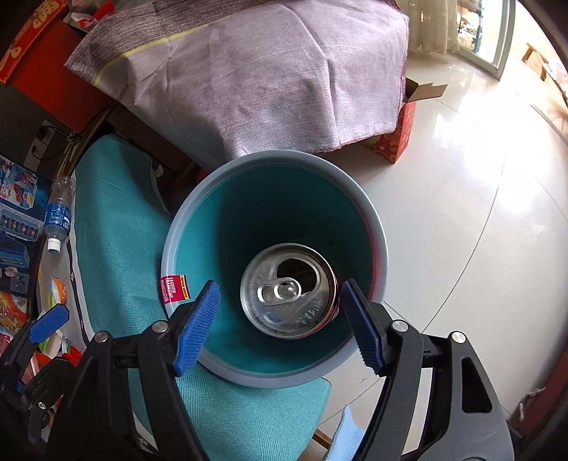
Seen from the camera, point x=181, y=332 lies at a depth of 7.0 centimetres.
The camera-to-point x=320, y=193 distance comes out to 22.5 centimetres.
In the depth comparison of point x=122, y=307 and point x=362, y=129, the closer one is point x=122, y=307.
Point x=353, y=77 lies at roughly 24.4 centimetres from the camera.
